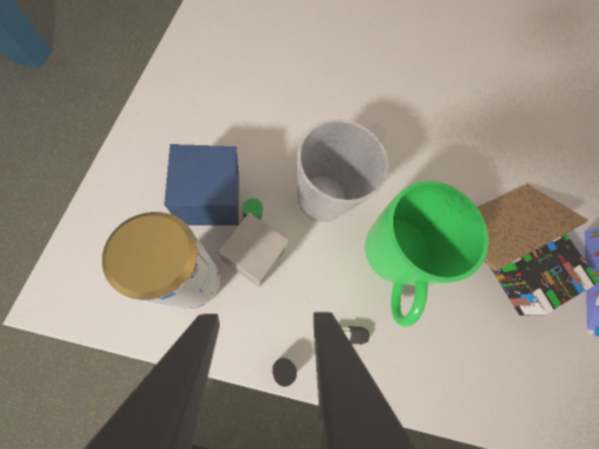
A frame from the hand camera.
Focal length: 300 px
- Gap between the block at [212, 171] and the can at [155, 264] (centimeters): 3.2
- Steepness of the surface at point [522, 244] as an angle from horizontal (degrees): 28
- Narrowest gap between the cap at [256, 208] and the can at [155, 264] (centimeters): 5.5
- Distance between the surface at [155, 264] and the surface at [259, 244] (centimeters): 11.1
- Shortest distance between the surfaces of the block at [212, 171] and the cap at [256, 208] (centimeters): 0.5
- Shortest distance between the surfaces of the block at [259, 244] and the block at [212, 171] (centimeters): 1.1
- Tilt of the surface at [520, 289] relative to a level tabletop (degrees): 90
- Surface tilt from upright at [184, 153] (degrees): 90
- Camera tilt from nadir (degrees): 20
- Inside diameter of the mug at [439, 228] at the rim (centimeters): 8.5
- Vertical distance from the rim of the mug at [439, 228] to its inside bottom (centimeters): 7.7
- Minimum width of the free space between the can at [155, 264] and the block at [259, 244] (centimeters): 0.8
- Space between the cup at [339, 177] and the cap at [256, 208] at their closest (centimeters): 3.8
